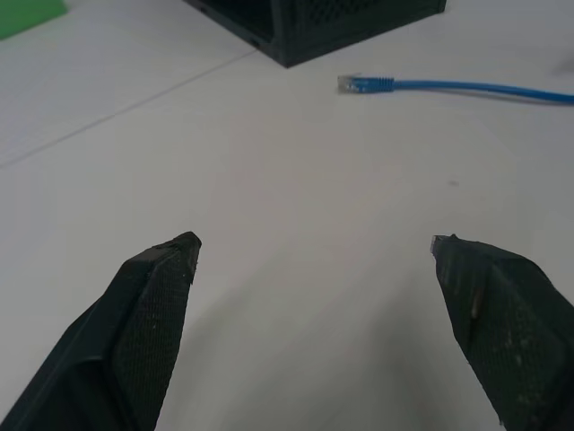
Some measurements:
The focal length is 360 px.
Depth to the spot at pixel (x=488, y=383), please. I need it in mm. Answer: about 74 mm
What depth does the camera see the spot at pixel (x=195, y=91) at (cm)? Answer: about 28.4 cm
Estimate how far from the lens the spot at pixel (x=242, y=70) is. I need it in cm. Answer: about 30.2 cm
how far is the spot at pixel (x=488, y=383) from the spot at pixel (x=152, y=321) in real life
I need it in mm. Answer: about 71 mm
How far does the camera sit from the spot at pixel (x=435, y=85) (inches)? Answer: about 9.6 in
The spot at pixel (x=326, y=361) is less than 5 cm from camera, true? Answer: no
